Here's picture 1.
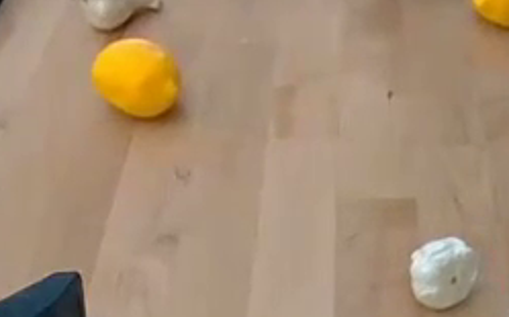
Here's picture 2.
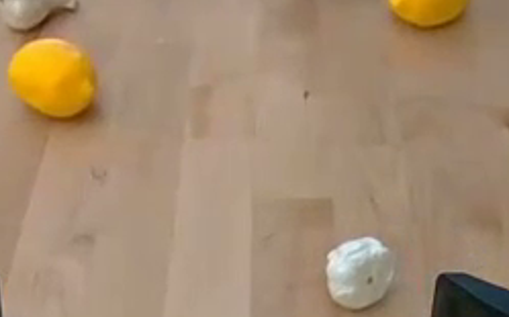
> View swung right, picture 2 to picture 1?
no
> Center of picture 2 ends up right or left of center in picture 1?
right
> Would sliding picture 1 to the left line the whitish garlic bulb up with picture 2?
yes
